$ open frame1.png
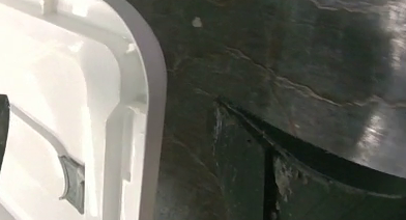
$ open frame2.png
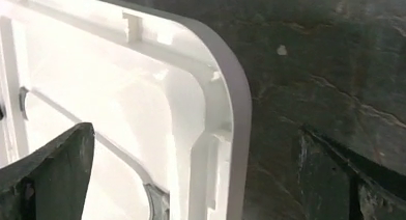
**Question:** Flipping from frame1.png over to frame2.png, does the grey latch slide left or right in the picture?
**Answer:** right

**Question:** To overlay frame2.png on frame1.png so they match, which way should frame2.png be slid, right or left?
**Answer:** left

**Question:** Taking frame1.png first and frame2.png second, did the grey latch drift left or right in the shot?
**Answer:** right

